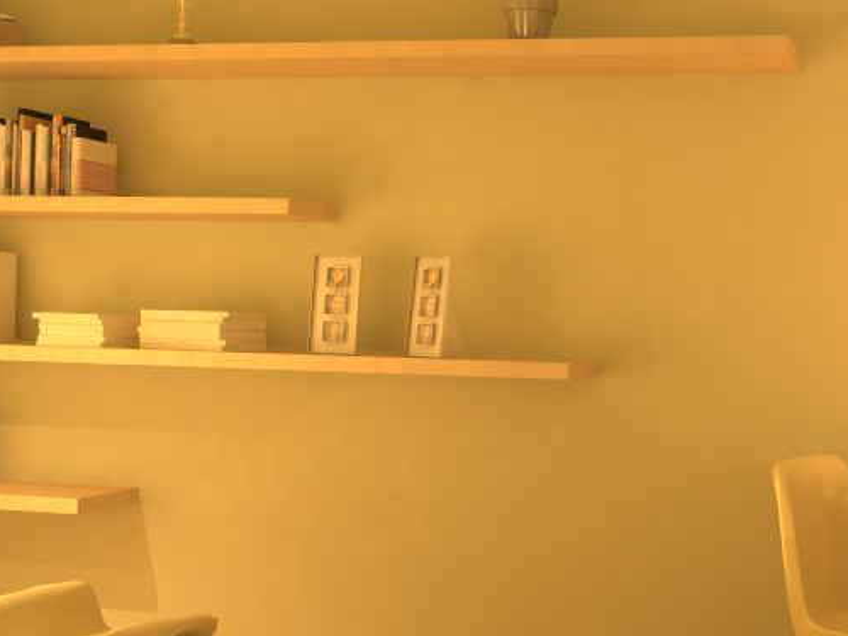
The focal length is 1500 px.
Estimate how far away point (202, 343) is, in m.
4.06
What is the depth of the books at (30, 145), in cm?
417.6
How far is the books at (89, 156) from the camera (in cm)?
414.4
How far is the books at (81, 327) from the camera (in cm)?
413.5
